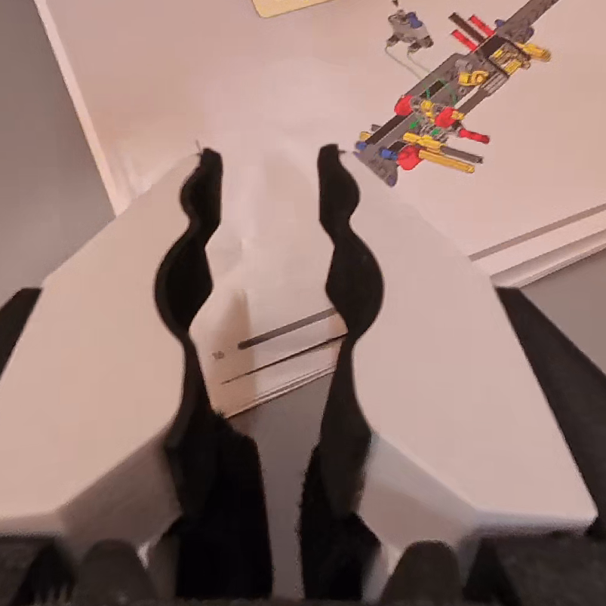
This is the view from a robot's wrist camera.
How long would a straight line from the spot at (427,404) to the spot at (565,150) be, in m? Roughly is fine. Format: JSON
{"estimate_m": 0.17}
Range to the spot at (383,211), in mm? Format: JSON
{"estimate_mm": 114}
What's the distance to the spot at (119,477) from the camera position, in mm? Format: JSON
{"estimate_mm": 69}
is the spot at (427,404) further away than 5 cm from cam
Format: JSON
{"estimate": true}
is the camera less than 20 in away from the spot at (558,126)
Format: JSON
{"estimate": true}
